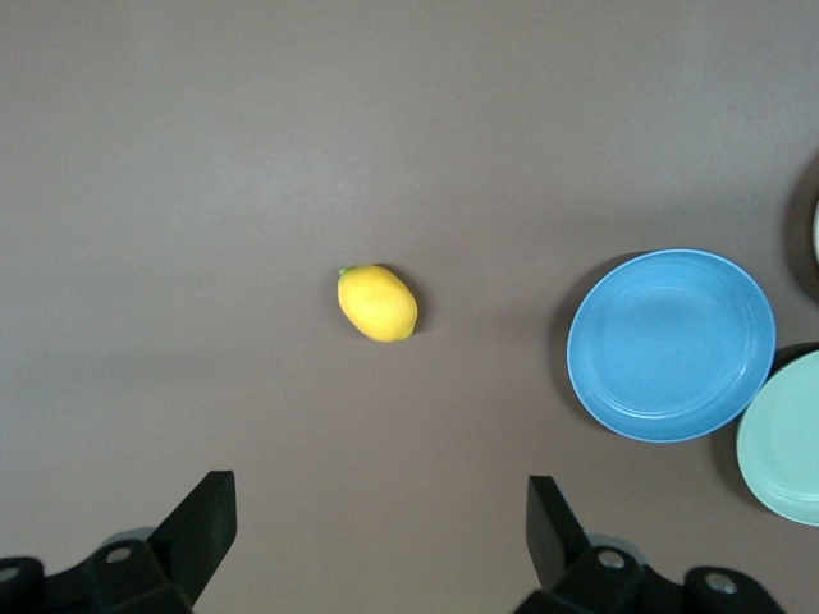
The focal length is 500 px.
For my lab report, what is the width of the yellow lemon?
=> Approximately 7.6 cm
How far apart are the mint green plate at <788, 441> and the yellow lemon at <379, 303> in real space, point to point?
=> Approximately 44.1 cm
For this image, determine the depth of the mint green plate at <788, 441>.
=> Approximately 50.3 cm
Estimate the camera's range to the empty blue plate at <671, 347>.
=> Approximately 49.7 cm
